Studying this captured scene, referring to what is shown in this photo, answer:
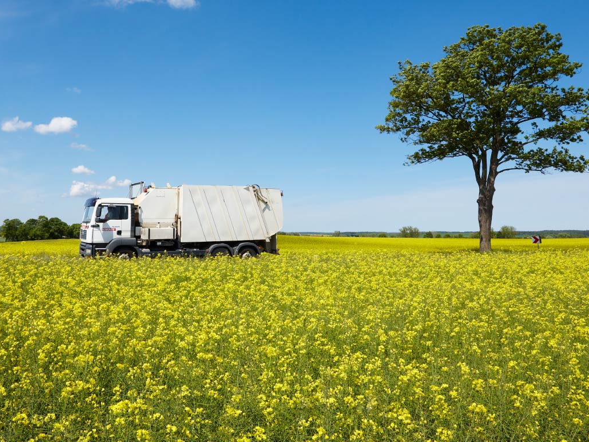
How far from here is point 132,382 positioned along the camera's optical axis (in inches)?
206

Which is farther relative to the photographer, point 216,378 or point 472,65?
point 472,65

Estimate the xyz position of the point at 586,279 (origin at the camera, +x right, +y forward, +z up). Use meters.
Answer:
(8.86, 14.83, -1.82)

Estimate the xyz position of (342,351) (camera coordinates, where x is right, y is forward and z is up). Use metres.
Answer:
(0.68, 6.91, -1.95)

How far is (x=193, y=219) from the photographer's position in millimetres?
20777

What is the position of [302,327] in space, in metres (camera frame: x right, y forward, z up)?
(0.10, 7.74, -1.79)

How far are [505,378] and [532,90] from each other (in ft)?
79.3

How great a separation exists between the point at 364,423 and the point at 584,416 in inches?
102

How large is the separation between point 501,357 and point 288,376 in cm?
356

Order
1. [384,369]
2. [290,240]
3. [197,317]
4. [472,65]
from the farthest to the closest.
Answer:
[290,240]
[472,65]
[197,317]
[384,369]

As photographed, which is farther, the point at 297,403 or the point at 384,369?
the point at 384,369

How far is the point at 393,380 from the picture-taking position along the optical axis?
570 cm

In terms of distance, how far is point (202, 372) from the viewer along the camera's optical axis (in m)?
5.41

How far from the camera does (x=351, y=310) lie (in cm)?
957

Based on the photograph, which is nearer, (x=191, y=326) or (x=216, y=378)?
(x=216, y=378)

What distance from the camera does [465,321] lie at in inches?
339

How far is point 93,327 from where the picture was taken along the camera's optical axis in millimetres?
6665

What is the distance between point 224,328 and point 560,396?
14.8 feet

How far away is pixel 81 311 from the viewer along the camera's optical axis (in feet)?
26.2

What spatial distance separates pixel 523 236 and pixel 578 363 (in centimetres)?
6080

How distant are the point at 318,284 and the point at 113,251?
10.6m

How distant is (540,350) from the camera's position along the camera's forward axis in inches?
298

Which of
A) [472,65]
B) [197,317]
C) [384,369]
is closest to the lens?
[384,369]
